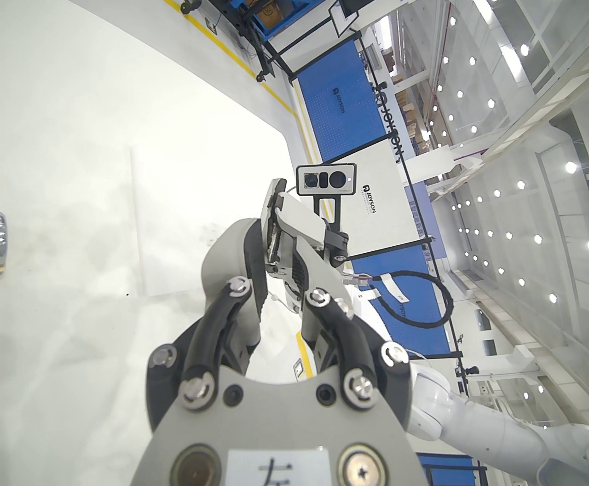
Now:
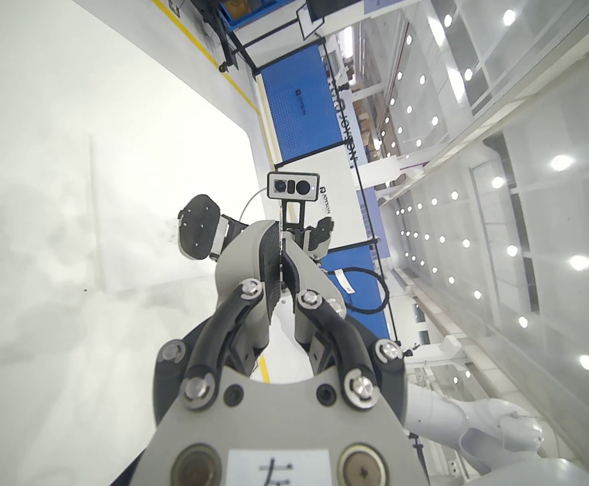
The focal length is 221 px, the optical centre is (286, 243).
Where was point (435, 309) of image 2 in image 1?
[502, 316]
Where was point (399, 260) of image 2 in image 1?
[457, 260]
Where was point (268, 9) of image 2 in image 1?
[300, 13]
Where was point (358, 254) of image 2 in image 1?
[409, 255]
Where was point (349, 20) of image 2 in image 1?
[384, 9]
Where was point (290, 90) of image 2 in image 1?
[327, 90]
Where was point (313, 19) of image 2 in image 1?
[346, 15]
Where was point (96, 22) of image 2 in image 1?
[131, 41]
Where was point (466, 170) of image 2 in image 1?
[532, 156]
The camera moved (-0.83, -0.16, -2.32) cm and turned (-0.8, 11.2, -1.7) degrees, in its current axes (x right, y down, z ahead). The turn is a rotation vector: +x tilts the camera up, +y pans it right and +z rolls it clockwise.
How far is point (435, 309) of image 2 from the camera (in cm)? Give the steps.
In image 1: (502, 316)
Lens distortion: too large to triangulate
Estimated depth ~ 558.9 cm
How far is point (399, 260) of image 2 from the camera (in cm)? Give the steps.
In image 1: (457, 260)
Lens distortion: too large to triangulate
Estimated depth ~ 709.4 cm
